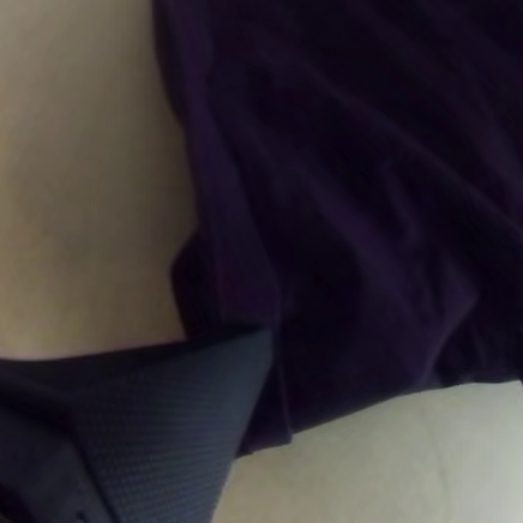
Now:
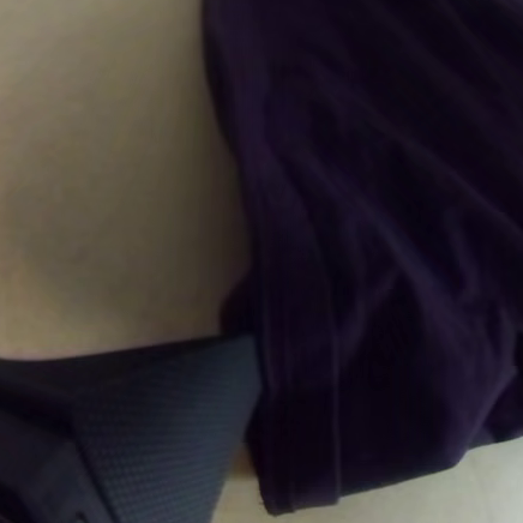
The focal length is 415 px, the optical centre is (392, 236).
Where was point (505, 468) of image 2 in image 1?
[455, 417]
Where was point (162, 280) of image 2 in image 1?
[118, 245]
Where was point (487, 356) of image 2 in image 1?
[427, 306]
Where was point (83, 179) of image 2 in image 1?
[46, 160]
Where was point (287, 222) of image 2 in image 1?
[226, 183]
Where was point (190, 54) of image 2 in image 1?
[141, 33]
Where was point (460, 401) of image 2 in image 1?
[398, 349]
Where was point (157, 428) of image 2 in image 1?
on the gripper
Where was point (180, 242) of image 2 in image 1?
[133, 210]
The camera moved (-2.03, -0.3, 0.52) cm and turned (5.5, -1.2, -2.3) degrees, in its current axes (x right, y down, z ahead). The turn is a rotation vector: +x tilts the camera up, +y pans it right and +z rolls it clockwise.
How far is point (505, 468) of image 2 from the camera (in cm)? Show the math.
Same point in image 1: (455, 417)
Lens distortion: too large to triangulate
Depth ≈ 15.5 cm
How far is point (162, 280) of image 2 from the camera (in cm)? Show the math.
Same point in image 1: (118, 245)
Lens distortion: too large to triangulate
Depth ≈ 12.5 cm
